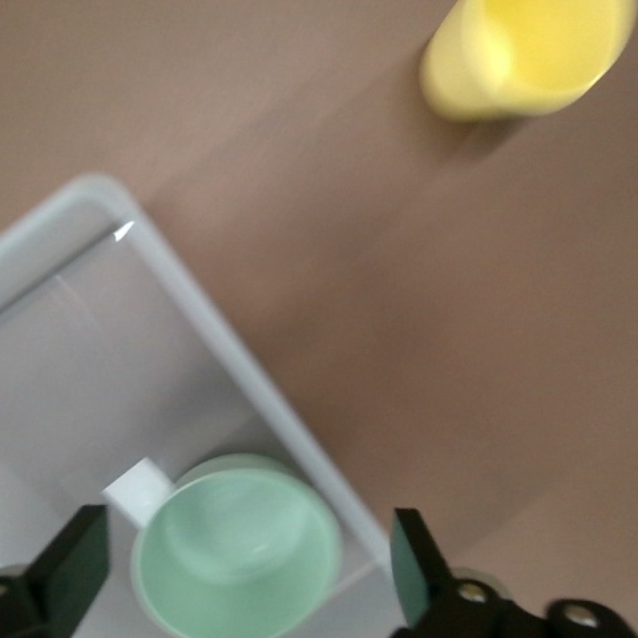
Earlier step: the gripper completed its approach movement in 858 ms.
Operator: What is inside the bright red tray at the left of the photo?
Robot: The tray is grey, not red; it holds a round green container.
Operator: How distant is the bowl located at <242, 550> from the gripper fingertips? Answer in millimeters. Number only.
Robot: 210
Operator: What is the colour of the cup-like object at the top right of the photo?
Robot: The cup-like object at the top right is yellow.
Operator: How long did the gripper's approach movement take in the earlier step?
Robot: The gripper's approach movement took 858 ms.
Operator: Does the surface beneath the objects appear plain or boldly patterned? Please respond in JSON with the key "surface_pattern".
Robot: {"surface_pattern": "plain"}
